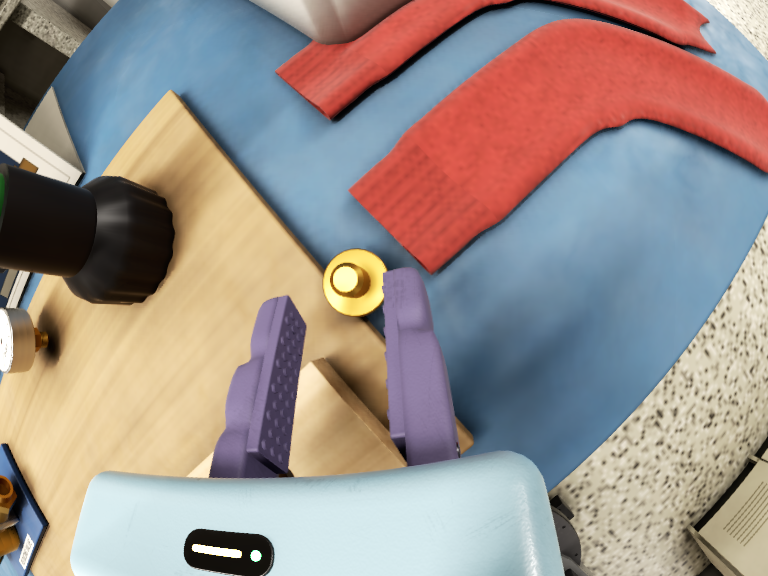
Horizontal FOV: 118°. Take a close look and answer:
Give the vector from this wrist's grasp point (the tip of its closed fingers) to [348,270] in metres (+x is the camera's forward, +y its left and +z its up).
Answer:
(0.027, 0.015, 0.008)

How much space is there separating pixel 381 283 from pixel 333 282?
0.073ft

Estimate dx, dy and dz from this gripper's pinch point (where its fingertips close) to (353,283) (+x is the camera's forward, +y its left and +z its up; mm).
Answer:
(26, 13, 3)

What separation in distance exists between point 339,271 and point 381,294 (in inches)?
0.88

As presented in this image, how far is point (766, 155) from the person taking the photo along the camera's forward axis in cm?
13.0

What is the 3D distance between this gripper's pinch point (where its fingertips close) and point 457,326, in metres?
0.061

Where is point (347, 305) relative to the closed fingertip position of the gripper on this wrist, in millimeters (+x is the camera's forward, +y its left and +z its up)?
(41, 17, -7)

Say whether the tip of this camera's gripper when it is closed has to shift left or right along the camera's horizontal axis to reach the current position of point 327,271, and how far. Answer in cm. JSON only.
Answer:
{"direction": "left", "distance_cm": 2.6}

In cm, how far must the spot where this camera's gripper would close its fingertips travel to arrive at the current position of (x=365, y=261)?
4.4

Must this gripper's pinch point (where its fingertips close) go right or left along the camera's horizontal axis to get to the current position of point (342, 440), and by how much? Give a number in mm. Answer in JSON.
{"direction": "left", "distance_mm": 18}

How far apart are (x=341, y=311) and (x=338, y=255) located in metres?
0.025

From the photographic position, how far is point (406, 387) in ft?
0.262

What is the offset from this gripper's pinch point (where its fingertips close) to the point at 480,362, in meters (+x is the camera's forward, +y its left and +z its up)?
(0.045, -0.043, -0.033)

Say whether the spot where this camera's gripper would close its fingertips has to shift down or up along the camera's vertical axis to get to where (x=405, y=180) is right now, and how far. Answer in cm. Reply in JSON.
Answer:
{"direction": "up", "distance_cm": 5.1}

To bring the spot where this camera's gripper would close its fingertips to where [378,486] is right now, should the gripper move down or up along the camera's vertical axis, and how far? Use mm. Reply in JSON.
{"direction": "down", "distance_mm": 30}

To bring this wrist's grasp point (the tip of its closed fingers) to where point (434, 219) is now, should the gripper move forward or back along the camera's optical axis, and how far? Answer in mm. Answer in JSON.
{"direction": "forward", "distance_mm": 47}

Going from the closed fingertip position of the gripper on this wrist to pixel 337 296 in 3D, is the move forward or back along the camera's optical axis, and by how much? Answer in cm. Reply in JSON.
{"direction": "forward", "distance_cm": 4.2}

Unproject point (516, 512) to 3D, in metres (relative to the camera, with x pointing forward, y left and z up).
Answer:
(0.044, -0.019, -0.032)

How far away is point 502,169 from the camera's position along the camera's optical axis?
0.162 meters

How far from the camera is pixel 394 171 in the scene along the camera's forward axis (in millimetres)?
168
